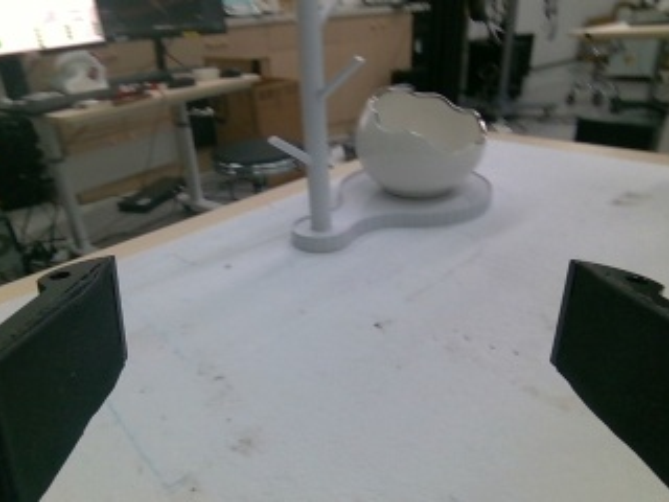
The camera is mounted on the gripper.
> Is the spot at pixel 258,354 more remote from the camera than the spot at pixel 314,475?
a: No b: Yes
b: Yes
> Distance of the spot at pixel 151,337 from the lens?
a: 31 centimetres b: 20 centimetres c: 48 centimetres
a: 31 centimetres
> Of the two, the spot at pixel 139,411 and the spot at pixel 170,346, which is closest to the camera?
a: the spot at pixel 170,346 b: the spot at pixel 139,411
b: the spot at pixel 139,411
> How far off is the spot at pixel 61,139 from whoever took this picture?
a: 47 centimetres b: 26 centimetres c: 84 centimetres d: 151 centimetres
d: 151 centimetres
